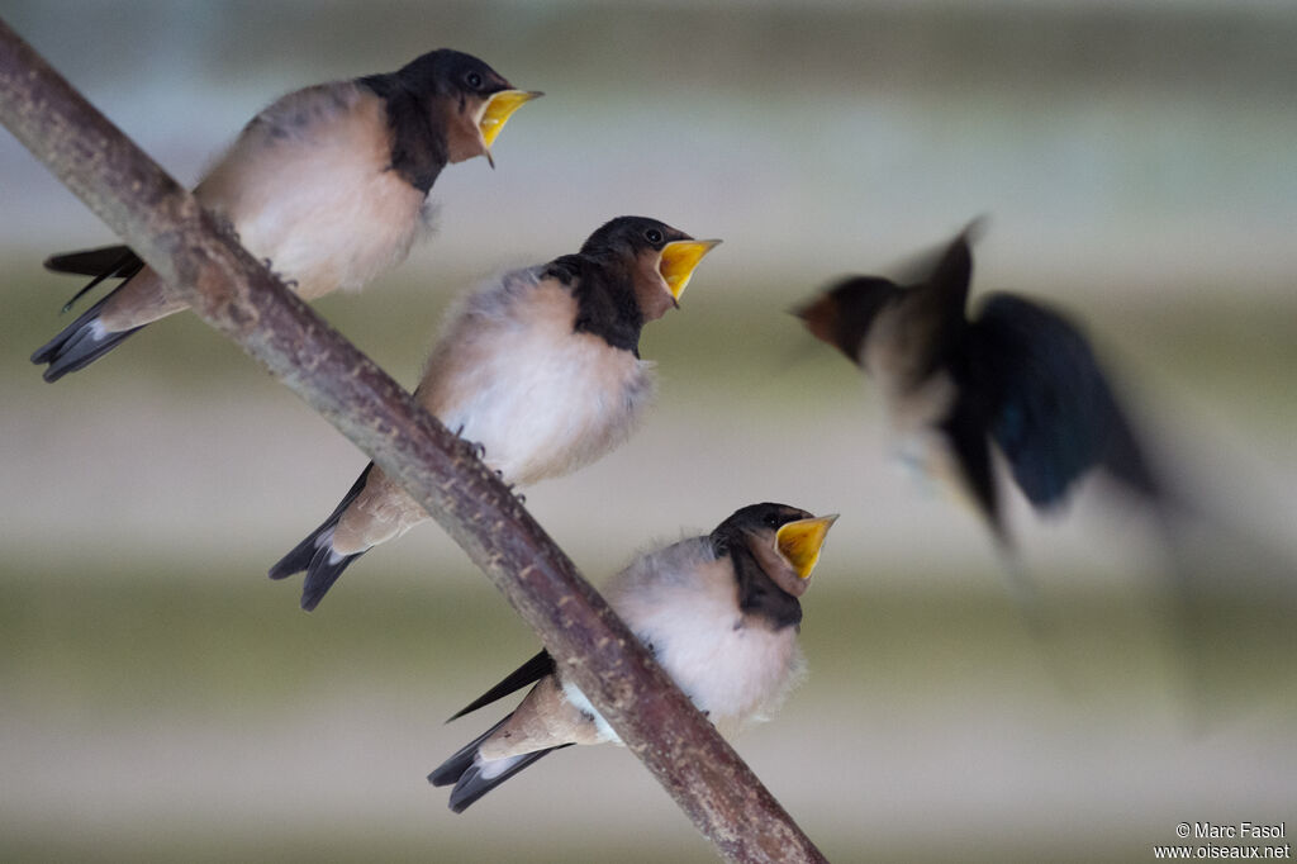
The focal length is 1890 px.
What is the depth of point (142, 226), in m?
0.371
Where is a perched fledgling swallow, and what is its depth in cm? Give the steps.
Pixel: (312, 190)
Edges: (32, 357), (506, 81)
Size in pixels = sqrt((506 - 32)**2 + (357 - 81)**2) = 548 px
True size ~ 12.3 cm
Distance = focal length * true size / size in pixels = 1890 * 12.3 / 548 = 42.4 cm
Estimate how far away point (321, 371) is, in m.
0.386
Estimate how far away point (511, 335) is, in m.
0.447
